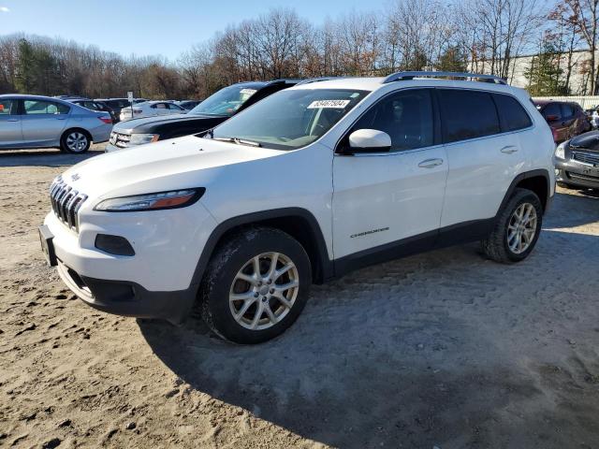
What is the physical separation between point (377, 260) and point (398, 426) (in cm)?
141

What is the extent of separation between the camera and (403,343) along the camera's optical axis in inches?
128

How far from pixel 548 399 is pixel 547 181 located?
289cm

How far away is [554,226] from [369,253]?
13.5ft

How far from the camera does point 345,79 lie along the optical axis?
170 inches

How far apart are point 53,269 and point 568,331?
437 cm

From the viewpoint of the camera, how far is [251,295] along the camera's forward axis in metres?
3.01

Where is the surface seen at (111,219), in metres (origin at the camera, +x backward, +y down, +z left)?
(-2.59, -0.03, 1.04)

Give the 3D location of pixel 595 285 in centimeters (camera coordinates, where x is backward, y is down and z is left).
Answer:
(-429, 56, -271)

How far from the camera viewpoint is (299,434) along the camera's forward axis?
2.40 metres

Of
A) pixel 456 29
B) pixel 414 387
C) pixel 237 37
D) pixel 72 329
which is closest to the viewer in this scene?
pixel 414 387

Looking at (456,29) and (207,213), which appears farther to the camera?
(456,29)

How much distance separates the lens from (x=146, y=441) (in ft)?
7.64

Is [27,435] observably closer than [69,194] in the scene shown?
Yes

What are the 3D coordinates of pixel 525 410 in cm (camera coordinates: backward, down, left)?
(-259, 103, -125)

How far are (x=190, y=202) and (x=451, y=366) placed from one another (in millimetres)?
1920

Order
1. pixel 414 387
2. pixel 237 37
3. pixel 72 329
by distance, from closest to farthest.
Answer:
1. pixel 414 387
2. pixel 72 329
3. pixel 237 37

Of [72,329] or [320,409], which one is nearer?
[320,409]

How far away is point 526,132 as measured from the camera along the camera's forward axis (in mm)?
4629

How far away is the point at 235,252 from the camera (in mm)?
2830

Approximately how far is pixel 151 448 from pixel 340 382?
1.11 meters

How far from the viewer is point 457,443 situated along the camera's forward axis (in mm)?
2336

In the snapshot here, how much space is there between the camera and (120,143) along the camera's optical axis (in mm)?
7145
